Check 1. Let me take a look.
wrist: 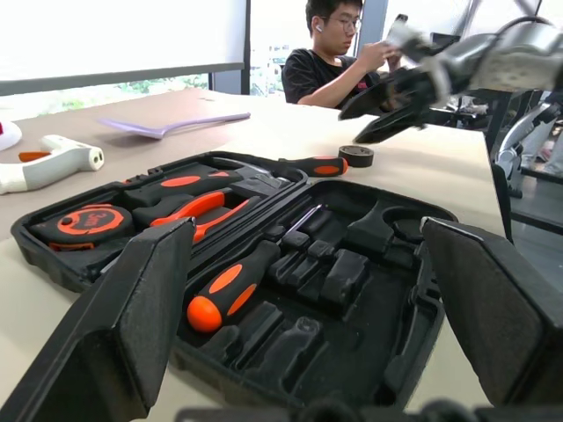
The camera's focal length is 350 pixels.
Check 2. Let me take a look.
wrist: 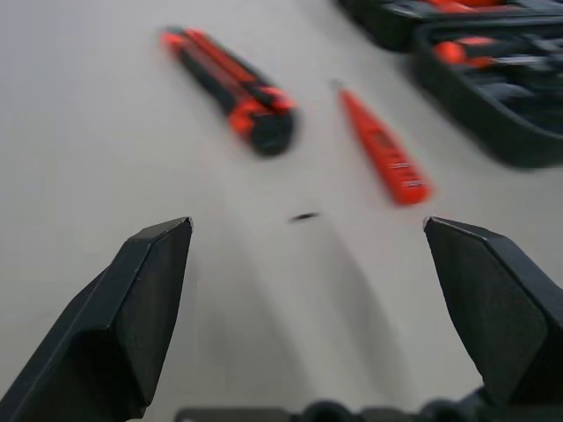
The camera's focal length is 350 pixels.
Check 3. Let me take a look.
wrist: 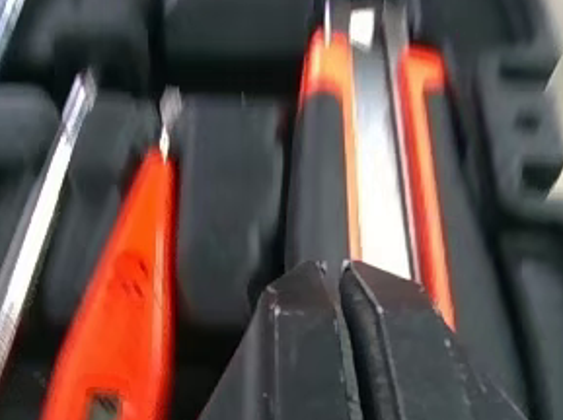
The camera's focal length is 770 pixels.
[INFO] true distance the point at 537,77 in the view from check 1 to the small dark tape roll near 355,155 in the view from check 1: 21 centimeters.
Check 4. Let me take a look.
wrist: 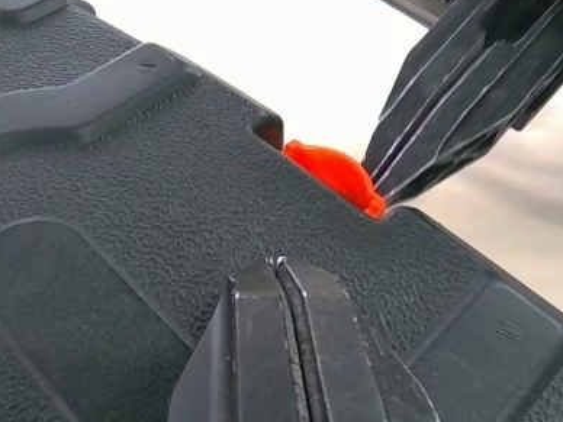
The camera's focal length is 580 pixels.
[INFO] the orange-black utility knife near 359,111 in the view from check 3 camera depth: 15 centimeters.
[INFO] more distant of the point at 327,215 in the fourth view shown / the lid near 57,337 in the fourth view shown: The point at 327,215 in the fourth view shown.
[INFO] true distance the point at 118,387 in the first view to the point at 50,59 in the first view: 93 centimeters.
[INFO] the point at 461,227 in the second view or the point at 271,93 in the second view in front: The point at 461,227 in the second view.
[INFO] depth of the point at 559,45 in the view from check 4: 14 centimeters.
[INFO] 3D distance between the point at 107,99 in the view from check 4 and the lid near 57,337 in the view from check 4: 6 centimeters.
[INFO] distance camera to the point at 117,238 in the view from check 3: 13 centimeters.
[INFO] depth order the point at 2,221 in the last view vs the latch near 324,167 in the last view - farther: The latch near 324,167 in the last view.
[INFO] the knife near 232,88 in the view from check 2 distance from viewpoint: 20 centimeters.
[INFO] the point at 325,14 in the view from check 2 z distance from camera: 30 centimeters.
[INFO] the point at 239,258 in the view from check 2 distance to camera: 14 centimeters.
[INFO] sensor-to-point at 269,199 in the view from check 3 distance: 14 centimeters.
